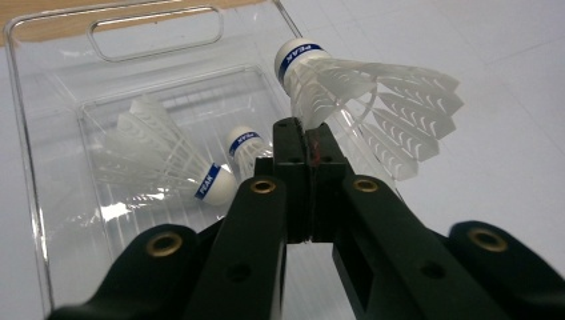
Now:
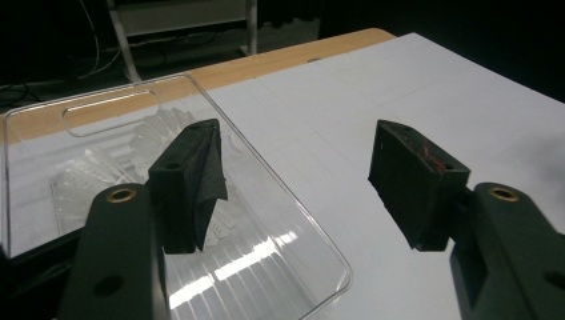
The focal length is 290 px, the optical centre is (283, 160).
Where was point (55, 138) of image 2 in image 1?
[75, 45]
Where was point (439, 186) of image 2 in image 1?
on the gripper
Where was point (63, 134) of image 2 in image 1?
[84, 40]
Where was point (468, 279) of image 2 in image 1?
on the gripper
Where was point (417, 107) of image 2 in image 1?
[533, 73]
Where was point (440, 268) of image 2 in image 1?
hidden
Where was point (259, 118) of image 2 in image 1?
[336, 56]
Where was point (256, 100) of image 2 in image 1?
[333, 28]
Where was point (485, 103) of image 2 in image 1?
out of view
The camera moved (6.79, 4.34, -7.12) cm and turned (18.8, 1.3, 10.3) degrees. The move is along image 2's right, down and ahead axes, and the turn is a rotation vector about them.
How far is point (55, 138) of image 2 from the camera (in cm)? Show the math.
In image 1: (75, 45)
Lens distortion: small
Corrected for the turn = (75, 45) rotated by (-18.8, -1.3, -10.3) degrees = (68, 181)
Parallax in y = 181 - 138 = 43 px
Pixels from centre = 181 - 160 = 21 px
Depth = (focal length * move down - pixels from centre * move ahead) / parallax = (290 * 4.34 - 21 * (-7.12)) / 43 = (1258.6 - (-149.52)) / 43 = 1408.12 / 43 = 32.7 cm
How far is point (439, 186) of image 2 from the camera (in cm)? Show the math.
In image 1: it moves with the camera, so can't triangulate
Depth ~ 7.7 cm
